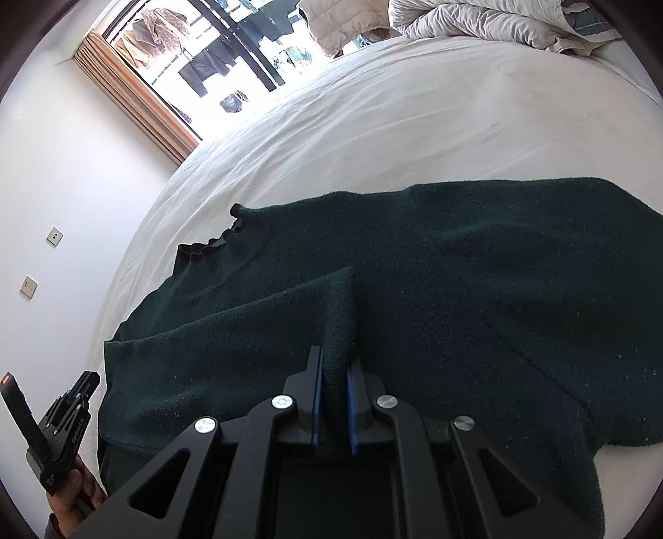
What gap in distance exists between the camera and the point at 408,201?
0.15 m

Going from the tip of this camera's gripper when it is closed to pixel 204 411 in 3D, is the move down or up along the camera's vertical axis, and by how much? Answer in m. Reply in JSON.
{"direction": "down", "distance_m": 0.043}

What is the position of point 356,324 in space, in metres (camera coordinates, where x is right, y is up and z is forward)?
(0.012, -0.020, 0.125)

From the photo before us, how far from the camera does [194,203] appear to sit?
38.4 cm

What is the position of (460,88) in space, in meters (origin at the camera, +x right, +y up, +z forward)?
(0.157, 0.242, 0.213)

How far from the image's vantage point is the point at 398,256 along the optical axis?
0.13 metres

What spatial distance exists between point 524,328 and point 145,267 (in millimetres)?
510

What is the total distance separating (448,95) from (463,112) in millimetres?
59

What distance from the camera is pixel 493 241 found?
0.11m

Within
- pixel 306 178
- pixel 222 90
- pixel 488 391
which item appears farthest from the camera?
pixel 222 90

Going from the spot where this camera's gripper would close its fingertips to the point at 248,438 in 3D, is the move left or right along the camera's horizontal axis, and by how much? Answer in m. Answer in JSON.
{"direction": "left", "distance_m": 0.025}

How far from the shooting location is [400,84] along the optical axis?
0.28 meters

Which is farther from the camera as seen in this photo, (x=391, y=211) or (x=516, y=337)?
(x=391, y=211)

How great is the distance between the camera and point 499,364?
0.09 m

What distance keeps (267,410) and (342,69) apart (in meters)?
0.84

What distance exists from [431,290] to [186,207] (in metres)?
0.46

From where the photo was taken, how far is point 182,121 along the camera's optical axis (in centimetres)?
157.8

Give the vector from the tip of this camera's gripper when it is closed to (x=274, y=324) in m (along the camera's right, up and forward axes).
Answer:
(-0.035, 0.013, 0.014)

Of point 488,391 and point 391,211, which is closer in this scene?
point 488,391

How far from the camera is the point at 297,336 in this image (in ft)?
0.45

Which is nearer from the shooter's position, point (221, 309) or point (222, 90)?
point (221, 309)

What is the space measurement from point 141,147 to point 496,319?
2427 millimetres

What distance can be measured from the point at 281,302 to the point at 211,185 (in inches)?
14.00

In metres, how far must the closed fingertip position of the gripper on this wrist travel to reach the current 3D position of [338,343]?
0.01

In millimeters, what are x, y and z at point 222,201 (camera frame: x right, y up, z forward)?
(-152, 114, 310)

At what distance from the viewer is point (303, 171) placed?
242mm

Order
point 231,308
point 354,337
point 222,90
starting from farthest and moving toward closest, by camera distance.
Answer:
point 222,90
point 231,308
point 354,337
